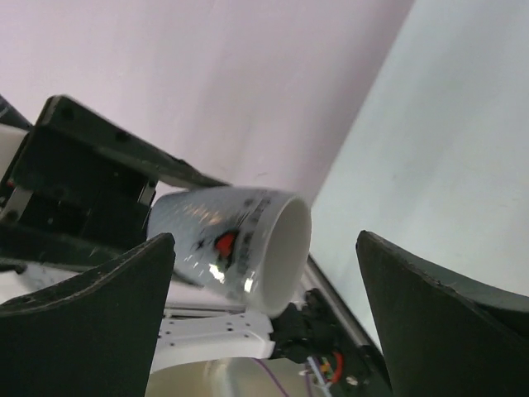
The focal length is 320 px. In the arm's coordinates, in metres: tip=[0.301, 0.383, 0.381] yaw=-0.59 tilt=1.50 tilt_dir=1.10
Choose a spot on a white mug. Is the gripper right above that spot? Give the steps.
White mug: at (243, 237)
Where the gripper would land: (265, 237)
Gap right in the picture: about -0.008 m
Gap up in the picture: about 0.002 m
Picture right, in the arm's axes = (cos(yaw), sin(yaw)) = (cos(-0.59), sin(-0.59)) = (0.831, -0.556)
Picture up, in the arm's axes = (-sin(yaw), cos(yaw)) = (0.556, 0.831)
Move = gap right * picture right + gap up * picture up = -0.008 * (0.831, -0.556) + 0.002 * (0.556, 0.831) = (-0.006, 0.006) m
Target = tip + move = (0.301, 0.383) + (-0.006, 0.006) = (0.295, 0.389) m
Distance to move = sqrt((-0.006)^2 + 0.006^2) = 0.008 m
Lined up (within 0.02 m)? 0.008 < 0.02, so yes
